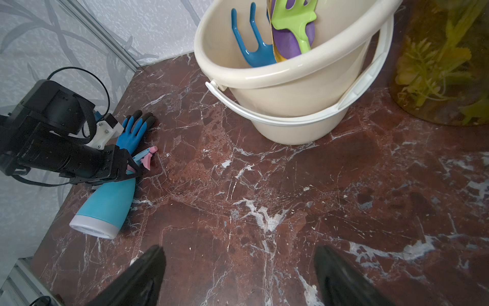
to point at the bucket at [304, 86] how must the gripper move in left right and up down
(Unit: mm)
64 mm right and 68 mm up
Along the gripper's pointing direction, would the bucket lie beyond a 50 mm advance? (yes/no)
Yes
